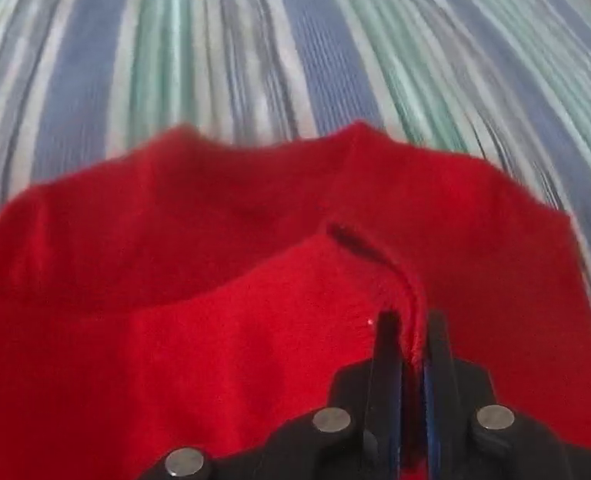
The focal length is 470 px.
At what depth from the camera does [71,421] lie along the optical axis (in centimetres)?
19.1

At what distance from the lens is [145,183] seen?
0.870ft

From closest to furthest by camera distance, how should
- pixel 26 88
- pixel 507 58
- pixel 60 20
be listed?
1. pixel 26 88
2. pixel 60 20
3. pixel 507 58

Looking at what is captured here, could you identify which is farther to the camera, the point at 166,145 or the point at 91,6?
the point at 91,6

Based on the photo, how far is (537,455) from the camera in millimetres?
60

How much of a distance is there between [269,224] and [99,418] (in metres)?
0.144

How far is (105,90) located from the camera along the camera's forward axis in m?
0.308

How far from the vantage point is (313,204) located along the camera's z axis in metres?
0.288

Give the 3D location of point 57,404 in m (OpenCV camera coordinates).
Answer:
(-0.114, 0.076, 0.192)

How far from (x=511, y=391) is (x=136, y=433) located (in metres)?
0.196

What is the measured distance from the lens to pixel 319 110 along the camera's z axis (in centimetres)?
33.6

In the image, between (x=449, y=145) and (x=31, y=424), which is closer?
(x=31, y=424)

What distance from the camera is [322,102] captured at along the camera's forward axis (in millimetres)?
340

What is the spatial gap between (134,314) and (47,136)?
0.465 ft

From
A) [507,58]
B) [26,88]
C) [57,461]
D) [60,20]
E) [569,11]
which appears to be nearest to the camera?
[57,461]

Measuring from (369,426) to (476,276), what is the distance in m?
0.223

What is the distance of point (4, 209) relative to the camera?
0.238m

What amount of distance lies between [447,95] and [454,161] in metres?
0.088

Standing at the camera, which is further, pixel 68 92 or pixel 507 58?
pixel 507 58

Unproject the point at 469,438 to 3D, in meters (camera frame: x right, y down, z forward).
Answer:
(0.027, 0.034, 0.071)

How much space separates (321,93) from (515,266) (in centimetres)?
18.9

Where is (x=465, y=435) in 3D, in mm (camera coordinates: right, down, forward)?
(27, 34, 71)

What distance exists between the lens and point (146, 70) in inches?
12.79
